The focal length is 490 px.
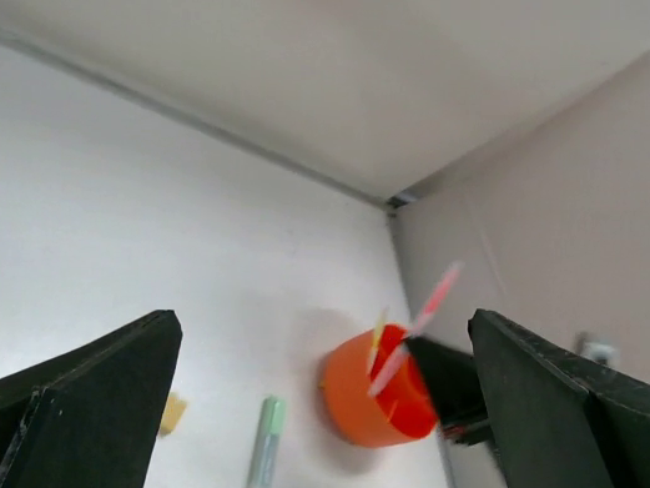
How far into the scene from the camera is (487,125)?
31.39 inches

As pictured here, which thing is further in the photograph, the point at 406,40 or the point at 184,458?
the point at 406,40

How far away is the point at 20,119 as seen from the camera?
0.497m

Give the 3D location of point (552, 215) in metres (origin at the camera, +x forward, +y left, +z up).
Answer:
(0.804, -0.381, 0.048)

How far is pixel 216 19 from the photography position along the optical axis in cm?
55.4

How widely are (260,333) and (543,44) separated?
0.531m

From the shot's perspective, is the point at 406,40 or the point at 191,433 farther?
the point at 406,40

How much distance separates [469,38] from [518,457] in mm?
617

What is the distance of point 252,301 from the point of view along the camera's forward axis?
0.613m

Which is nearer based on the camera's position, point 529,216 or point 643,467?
point 643,467

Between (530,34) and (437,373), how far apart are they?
466mm

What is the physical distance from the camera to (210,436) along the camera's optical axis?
49.3 cm

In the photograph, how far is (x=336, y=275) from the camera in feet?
2.482

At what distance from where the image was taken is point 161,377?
136mm

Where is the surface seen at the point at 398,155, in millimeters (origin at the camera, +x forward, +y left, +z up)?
(842, -127, 151)

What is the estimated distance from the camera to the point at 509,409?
115 mm

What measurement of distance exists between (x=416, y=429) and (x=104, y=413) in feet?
1.844

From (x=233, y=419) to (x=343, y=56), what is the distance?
456 millimetres

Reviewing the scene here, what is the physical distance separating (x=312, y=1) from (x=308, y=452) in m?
0.516

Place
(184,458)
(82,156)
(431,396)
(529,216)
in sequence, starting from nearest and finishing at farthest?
(431,396) → (184,458) → (82,156) → (529,216)

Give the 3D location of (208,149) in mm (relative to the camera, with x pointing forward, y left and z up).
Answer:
(671, 156, 127)

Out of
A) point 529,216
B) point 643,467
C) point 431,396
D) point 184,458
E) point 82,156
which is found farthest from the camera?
point 529,216

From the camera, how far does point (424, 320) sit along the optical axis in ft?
1.458
